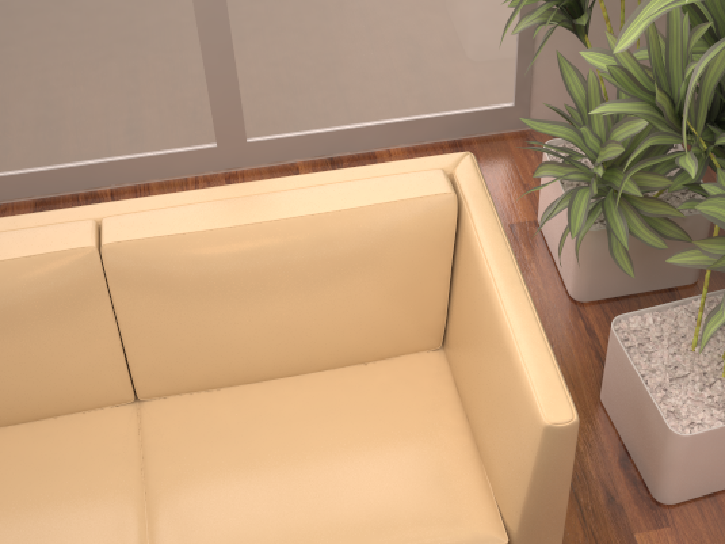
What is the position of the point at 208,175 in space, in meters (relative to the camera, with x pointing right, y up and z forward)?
(-0.52, 0.32, 4.11)

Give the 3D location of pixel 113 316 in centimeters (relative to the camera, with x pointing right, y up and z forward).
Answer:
(-56, -10, 276)

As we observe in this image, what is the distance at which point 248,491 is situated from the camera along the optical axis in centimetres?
268

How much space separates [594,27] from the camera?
3972mm

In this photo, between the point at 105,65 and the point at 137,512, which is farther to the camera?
the point at 105,65

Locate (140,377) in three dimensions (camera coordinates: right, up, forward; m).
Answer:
(-0.52, -0.25, 2.87)

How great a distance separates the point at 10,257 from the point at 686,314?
5.63 ft

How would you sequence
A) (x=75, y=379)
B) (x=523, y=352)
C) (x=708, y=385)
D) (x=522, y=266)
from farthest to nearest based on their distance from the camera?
1. (x=522, y=266)
2. (x=708, y=385)
3. (x=75, y=379)
4. (x=523, y=352)

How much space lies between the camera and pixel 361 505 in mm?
2630

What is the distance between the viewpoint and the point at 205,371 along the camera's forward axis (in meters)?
2.87

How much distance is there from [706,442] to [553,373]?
73 cm

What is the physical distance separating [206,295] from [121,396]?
0.36 m

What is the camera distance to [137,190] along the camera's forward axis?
4.07 meters

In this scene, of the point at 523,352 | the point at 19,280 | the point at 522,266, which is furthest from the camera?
the point at 522,266

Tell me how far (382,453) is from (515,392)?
43cm

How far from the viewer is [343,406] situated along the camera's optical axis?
2.85 m

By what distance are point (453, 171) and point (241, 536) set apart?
3.20 feet

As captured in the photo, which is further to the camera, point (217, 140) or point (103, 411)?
point (217, 140)

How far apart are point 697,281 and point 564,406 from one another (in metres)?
1.50

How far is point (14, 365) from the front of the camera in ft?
9.03

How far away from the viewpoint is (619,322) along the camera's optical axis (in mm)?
3170

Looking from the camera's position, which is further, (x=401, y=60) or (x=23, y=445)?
(x=401, y=60)

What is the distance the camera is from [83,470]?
2760mm
